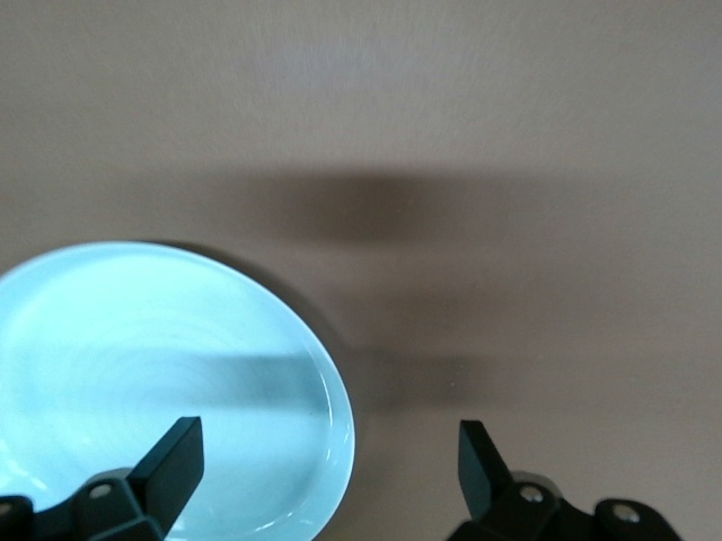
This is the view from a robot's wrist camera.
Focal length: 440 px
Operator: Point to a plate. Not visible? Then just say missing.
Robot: column 147, row 372
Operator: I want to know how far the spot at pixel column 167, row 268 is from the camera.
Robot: approximately 19.3 centimetres
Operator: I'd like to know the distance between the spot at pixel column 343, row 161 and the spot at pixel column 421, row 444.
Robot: approximately 14.5 centimetres
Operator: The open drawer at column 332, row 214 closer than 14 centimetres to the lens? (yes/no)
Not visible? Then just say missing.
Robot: missing
